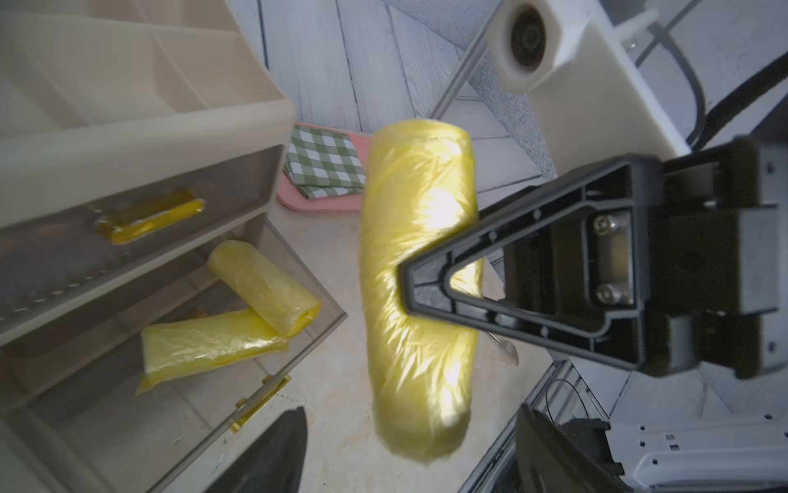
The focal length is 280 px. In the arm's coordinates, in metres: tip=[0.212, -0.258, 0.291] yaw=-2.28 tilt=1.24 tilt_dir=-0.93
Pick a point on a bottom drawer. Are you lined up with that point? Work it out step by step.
Bottom drawer: at (105, 437)
Where the gripper would land if lowered vertically: (403, 417)
Error right in the picture ≈ -0.128 m
Error up in the picture ≈ 0.025 m, ignoring height (the point only appears below the landing spot because of the viewpoint)
Picture right, in the arm's axes = (cos(yaw), sin(yaw)) = (cos(-2.28), sin(-2.28)) = (-0.651, -0.759)
Picture up, in the arm's axes = (-sin(yaw), cos(yaw)) = (0.759, -0.651)
Move = error right * picture right + error up * picture up = -0.128 * (-0.651, -0.759) + 0.025 * (0.759, -0.651) = (0.102, 0.081) m
Goal = tip + move = (0.212, -0.258) + (0.102, 0.081) = (0.314, -0.177) m
Length of the move = sqrt(0.102^2 + 0.081^2) = 0.130 m
Lined up (within 0.02 m)? 0.130 >= 0.02, so no
